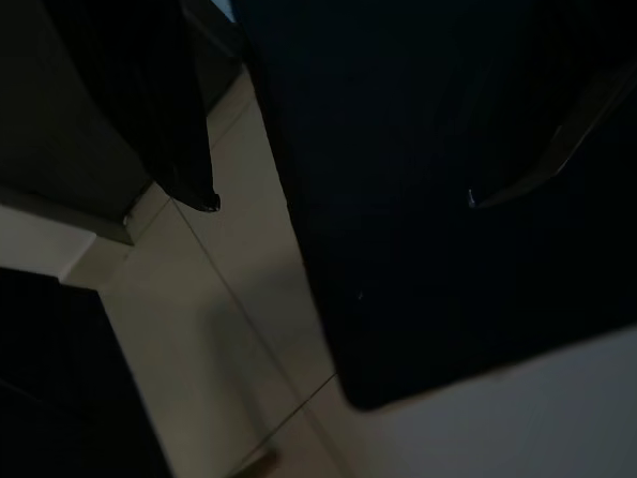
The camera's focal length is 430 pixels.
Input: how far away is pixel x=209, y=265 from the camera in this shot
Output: That's 87.3 cm.
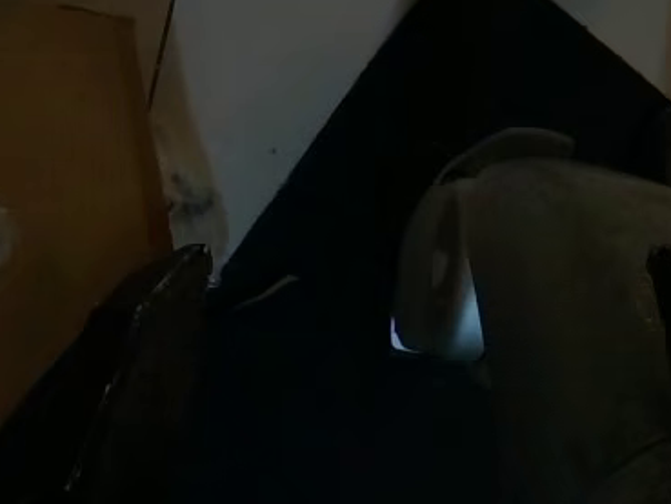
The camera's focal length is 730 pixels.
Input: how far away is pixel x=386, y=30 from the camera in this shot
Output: That's 59.9 cm.
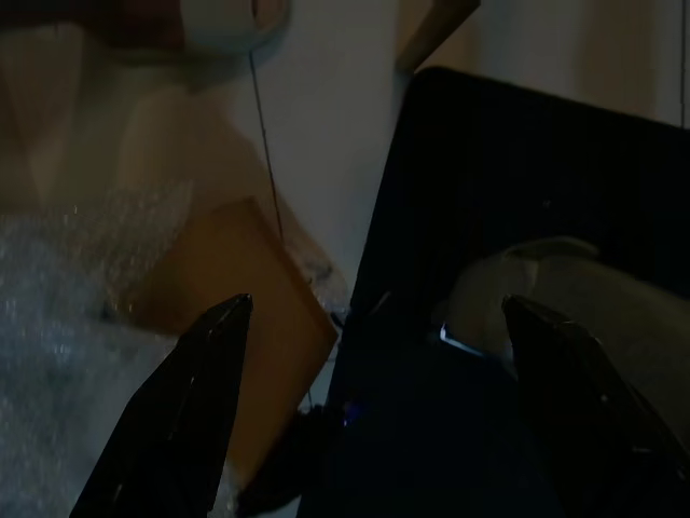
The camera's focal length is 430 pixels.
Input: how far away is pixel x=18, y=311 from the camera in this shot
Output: That's 25.6 cm.
